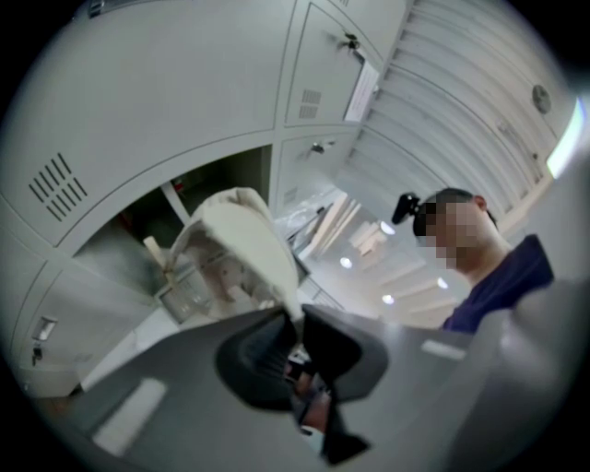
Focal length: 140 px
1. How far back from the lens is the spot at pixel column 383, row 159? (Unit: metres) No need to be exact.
1.29 metres.
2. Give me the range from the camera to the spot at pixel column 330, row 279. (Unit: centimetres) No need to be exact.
578 centimetres.
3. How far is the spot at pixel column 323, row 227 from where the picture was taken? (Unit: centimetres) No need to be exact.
517 centimetres.
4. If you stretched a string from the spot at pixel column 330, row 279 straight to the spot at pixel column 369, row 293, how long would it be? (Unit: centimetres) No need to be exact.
196 centimetres.
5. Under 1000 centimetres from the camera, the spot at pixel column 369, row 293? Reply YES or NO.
YES.
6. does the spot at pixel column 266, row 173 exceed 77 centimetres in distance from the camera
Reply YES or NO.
NO.
